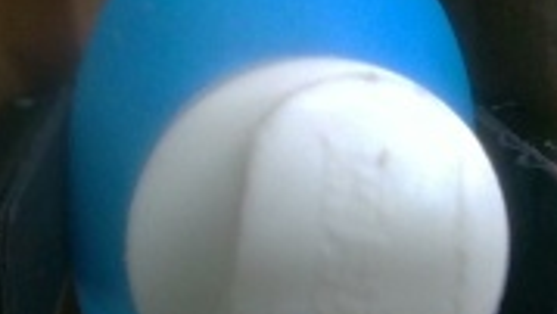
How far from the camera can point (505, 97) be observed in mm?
92

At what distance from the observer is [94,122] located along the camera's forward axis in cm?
7.9

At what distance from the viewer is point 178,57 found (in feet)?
0.239

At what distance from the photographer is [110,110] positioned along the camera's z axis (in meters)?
0.078

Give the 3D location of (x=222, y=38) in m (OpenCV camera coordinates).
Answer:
(-0.006, -0.013, 0.071)

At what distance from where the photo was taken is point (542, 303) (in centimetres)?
8.2

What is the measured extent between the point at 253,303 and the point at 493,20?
0.064 meters

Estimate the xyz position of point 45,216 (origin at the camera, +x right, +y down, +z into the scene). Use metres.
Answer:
(-0.027, 0.007, 0.077)

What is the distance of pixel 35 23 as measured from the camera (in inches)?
6.68

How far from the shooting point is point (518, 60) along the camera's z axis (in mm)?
87

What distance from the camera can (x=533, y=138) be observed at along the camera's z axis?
0.268ft

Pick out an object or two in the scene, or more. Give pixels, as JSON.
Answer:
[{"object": "white cap", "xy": [281, 240]}]

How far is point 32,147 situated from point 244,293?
31mm

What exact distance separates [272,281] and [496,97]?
0.163ft
